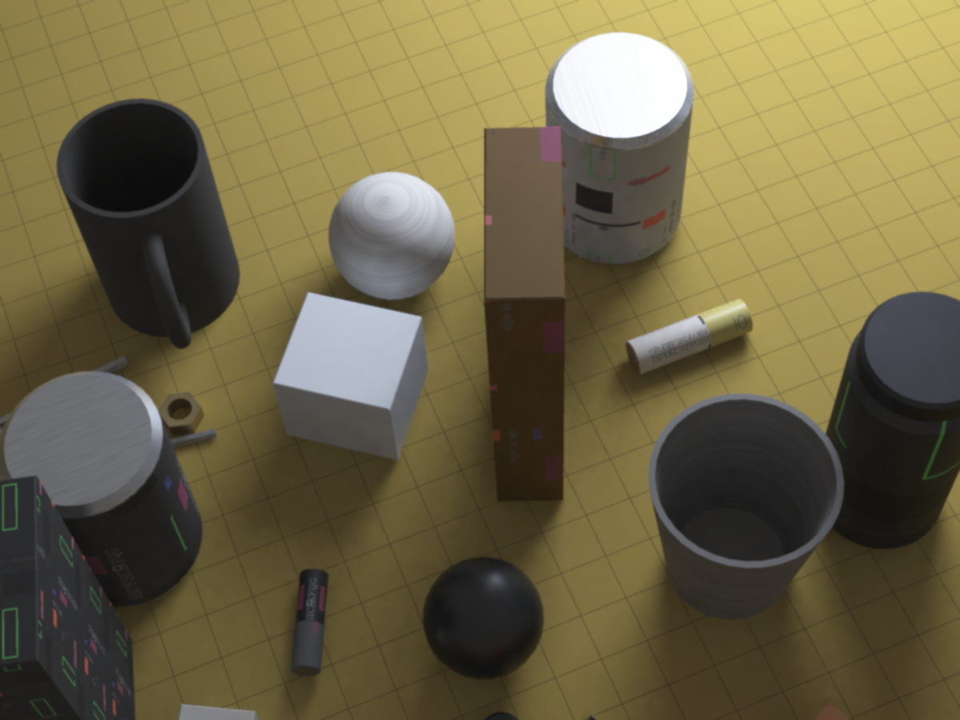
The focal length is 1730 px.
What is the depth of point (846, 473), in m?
0.799
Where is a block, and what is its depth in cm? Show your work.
Pixel: (352, 375)
Edge pixels: (335, 444), (367, 306)
Apparent size = sqrt((367 - 335)^2 + (444 - 306)^2) = 142 px
Physical size ≈ 7.4 cm
Depth = focal length * physical size / apparent size = 1730 * 7.4 / 142 = 90.2 cm
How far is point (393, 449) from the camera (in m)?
0.873
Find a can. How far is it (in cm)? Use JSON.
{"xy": [621, 144], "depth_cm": 84.5}
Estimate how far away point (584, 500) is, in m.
0.868
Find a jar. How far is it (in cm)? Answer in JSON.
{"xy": [898, 421], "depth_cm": 74.1}
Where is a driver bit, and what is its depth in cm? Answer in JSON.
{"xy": [194, 438], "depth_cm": 88.9}
